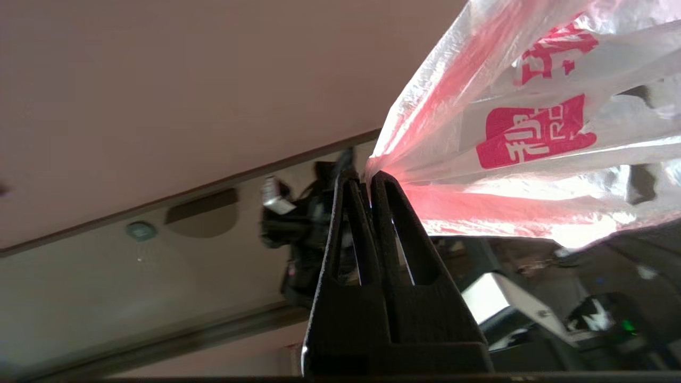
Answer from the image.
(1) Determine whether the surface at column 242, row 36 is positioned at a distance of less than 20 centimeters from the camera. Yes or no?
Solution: No
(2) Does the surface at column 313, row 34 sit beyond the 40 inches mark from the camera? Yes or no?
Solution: No
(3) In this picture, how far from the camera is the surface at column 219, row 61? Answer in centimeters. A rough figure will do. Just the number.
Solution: 55
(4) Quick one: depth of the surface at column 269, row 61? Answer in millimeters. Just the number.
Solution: 563
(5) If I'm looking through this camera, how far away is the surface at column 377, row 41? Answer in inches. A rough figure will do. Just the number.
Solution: 22
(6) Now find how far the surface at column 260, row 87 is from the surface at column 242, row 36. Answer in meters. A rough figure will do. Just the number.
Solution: 0.09
